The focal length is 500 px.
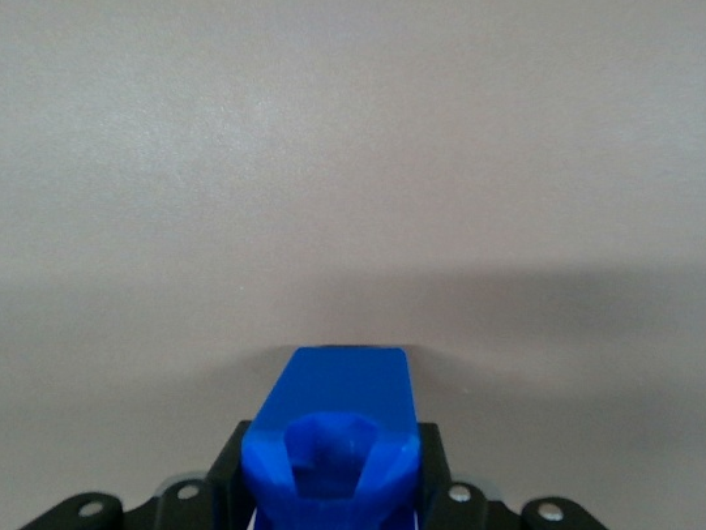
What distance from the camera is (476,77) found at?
0.204 meters

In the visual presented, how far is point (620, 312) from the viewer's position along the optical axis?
21.3cm

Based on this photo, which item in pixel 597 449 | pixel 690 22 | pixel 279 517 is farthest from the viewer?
pixel 597 449

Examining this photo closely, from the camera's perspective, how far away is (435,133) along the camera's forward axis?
208 mm

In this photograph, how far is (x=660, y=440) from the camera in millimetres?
218

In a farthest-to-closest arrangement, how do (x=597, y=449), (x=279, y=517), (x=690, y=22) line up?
(x=597, y=449), (x=690, y=22), (x=279, y=517)

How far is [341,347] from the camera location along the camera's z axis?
0.221 metres

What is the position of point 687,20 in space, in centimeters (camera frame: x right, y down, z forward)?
(13.6, -10.0, 19.7)

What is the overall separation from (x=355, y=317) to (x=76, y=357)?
126 millimetres

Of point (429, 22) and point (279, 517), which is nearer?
point (279, 517)

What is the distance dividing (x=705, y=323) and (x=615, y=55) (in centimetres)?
12.1

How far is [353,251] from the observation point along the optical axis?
21.6cm

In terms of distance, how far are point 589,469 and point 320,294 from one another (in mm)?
145

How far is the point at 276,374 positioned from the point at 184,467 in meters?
0.062

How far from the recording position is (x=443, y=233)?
0.213 m

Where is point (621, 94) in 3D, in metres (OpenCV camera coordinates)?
(0.111, -0.071, 0.202)

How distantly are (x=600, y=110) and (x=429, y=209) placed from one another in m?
0.082

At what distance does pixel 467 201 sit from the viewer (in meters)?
0.211

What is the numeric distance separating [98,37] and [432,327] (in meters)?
0.185

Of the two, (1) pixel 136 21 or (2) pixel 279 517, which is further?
(1) pixel 136 21

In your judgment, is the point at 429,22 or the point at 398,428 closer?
the point at 398,428

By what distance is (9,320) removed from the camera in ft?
0.747

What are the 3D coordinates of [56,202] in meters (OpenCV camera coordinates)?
(-0.127, -0.027, 0.220)
